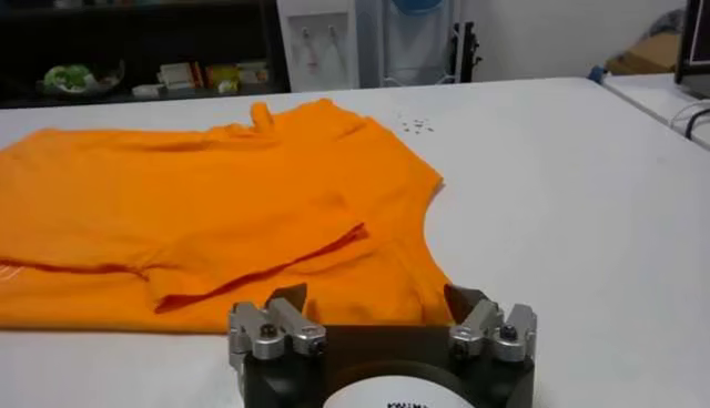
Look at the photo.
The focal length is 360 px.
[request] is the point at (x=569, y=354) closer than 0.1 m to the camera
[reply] No.
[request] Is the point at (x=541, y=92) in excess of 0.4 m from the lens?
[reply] Yes.
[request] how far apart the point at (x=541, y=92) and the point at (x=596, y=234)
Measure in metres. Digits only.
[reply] 0.324
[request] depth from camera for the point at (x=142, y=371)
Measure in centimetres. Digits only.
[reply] 20.8
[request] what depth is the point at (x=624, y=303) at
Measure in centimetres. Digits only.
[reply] 22.6
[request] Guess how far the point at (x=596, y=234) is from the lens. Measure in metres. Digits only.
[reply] 0.279
